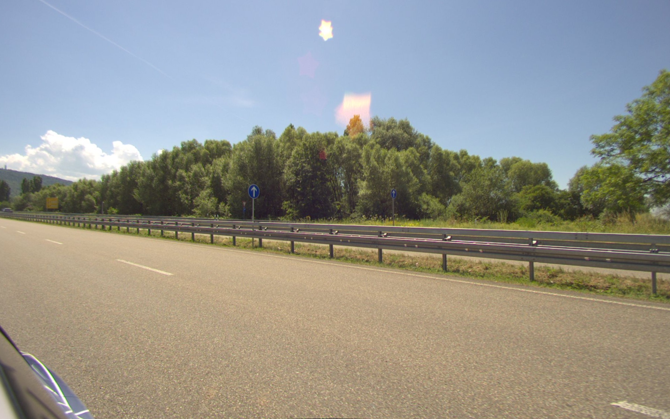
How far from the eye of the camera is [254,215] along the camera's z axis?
47.7 meters

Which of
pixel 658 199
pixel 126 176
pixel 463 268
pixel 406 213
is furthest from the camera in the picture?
pixel 126 176

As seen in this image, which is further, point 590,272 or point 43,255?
point 43,255

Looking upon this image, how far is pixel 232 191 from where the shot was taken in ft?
165

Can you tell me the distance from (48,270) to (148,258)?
102 inches

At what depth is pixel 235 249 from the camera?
538 inches

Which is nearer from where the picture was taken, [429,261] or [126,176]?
[429,261]

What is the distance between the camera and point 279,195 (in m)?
50.1

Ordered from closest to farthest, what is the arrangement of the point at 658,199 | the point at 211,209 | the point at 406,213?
the point at 658,199 → the point at 406,213 → the point at 211,209

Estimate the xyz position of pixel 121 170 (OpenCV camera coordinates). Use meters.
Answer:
(-43.83, -7.69, 73.13)

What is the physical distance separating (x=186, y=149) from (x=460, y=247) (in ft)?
226

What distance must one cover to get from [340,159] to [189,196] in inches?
1019

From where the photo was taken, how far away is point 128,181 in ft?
237

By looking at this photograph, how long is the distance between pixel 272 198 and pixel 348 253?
3935 cm

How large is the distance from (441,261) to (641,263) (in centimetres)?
419

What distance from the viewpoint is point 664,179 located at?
1996 cm

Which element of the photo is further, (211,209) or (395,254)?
(211,209)

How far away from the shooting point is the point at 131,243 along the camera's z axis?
1635cm

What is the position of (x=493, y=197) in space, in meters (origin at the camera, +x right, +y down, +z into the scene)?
(20.21, -1.27, 43.08)

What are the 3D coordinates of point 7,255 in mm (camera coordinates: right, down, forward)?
(-10960, 1569, 11844)

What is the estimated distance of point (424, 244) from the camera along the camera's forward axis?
905 cm

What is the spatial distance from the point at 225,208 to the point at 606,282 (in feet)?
168

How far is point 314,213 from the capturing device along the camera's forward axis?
43095 mm
